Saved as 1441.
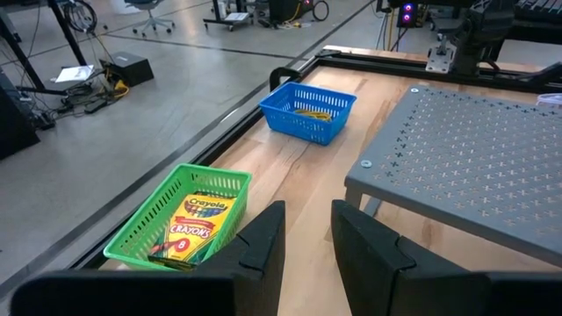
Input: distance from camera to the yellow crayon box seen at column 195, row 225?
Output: Maybe 34.1 cm.
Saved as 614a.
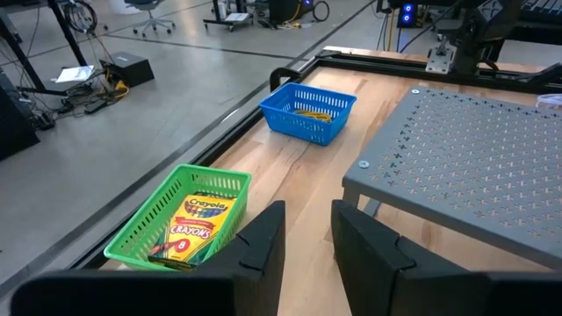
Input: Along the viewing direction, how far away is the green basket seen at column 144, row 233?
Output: It's 33.4 cm away.
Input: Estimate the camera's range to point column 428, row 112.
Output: Depth: 31.6 cm.
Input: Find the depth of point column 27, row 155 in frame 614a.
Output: Close to 207.1 cm.
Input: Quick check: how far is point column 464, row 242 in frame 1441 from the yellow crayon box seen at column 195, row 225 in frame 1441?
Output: ~32.3 cm
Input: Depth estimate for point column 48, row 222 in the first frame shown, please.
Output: The depth is 154.8 cm.
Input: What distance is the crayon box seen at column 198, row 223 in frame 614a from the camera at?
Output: Approximately 34.5 cm.
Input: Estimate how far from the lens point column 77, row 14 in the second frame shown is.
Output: It's about 266.1 cm away.
